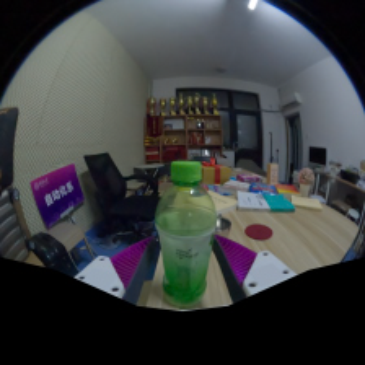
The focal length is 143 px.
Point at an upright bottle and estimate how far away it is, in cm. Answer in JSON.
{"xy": [186, 237], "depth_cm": 12.1}
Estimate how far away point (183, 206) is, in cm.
12.7
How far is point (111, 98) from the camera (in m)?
1.583
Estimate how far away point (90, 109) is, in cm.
121.1
